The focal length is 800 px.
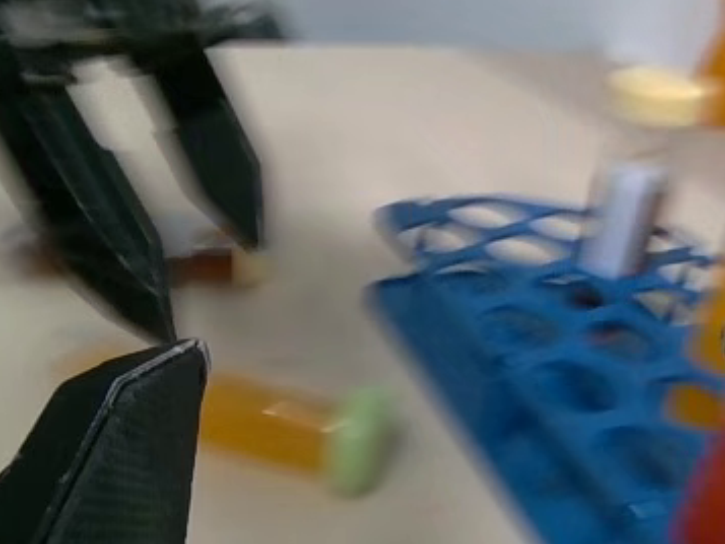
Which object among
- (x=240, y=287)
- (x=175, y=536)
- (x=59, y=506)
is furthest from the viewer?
(x=240, y=287)

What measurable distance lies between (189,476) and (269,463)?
0.536 feet

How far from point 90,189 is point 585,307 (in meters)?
0.188

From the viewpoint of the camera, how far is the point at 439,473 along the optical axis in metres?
0.259

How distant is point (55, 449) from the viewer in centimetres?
7.0

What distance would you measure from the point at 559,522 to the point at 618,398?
0.042 m

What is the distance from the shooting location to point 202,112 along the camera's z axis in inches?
10.39

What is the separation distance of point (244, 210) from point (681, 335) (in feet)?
0.522

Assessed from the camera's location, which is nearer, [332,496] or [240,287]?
[332,496]

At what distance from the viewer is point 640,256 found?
30.8cm

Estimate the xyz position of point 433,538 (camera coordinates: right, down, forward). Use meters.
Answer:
(0.021, 0.080, 0.234)

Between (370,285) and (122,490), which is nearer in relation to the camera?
(122,490)

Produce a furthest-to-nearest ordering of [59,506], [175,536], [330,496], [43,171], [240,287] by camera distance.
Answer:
[240,287] → [330,496] → [43,171] → [175,536] → [59,506]

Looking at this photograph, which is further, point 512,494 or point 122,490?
point 512,494

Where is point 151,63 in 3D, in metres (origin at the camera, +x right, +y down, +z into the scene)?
(-0.057, -0.056, 0.229)

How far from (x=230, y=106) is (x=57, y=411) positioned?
0.205 meters

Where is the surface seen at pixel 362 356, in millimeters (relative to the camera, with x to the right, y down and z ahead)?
(0, 33, 311)

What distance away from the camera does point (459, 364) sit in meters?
0.303

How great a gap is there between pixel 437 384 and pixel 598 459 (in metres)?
0.086

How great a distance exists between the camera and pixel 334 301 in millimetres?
343

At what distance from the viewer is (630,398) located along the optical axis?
240 millimetres

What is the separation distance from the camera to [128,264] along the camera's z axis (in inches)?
7.43

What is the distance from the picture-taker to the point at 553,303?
285 millimetres
